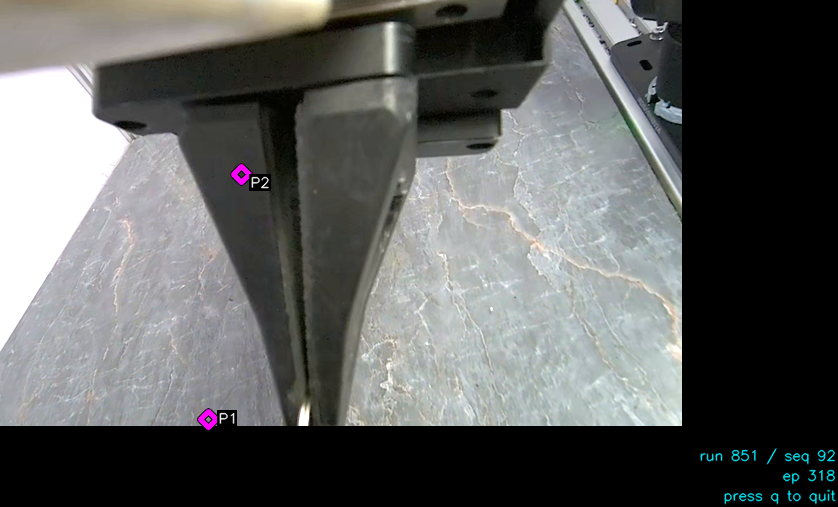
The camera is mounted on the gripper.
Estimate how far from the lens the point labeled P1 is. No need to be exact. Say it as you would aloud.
Three hundred fifteen millimetres
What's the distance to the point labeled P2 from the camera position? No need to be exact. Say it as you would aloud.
Eighty-two millimetres
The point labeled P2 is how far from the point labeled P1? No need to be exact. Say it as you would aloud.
Two hundred ninety-nine millimetres
